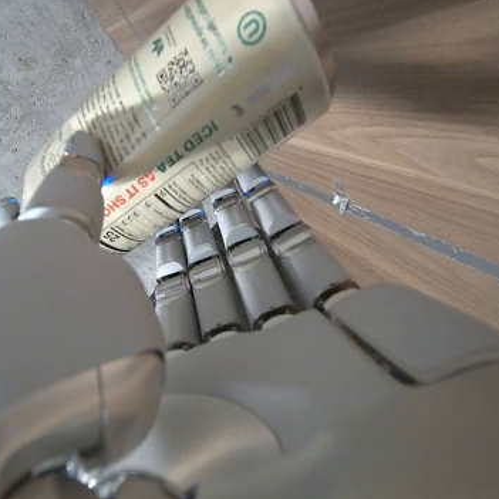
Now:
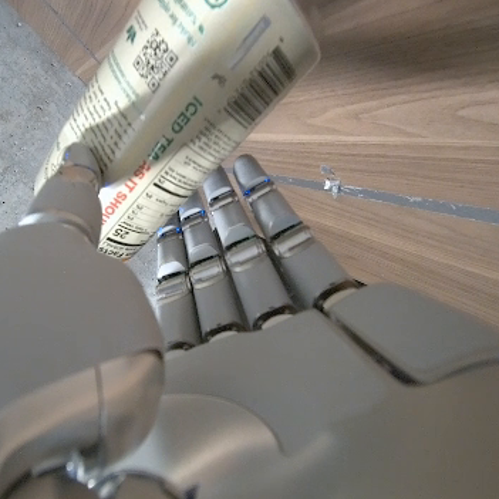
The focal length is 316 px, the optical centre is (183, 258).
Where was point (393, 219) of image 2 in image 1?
[394, 248]
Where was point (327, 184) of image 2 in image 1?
[336, 199]
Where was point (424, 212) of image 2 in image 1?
[426, 249]
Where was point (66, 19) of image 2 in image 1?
out of view
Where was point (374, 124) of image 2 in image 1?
[391, 151]
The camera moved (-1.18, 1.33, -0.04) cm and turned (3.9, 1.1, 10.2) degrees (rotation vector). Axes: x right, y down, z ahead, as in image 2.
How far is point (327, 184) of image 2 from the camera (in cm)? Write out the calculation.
Match in image 1: (336, 199)
Lens distortion: small, but non-square pixels can throw off triangulation
Depth by eye ≈ 38.8 cm
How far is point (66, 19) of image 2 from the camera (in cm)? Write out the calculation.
Match in image 1: out of view, so can't triangulate
Depth by eye ≈ 53.8 cm
